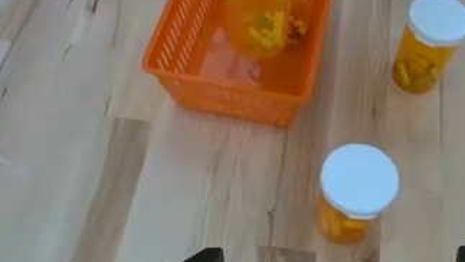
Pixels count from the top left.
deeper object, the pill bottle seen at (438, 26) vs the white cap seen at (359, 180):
The pill bottle.
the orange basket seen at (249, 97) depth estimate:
30.7 cm.
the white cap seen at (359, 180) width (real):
4.4 cm.
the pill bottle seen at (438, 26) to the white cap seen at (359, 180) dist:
13.8 cm.
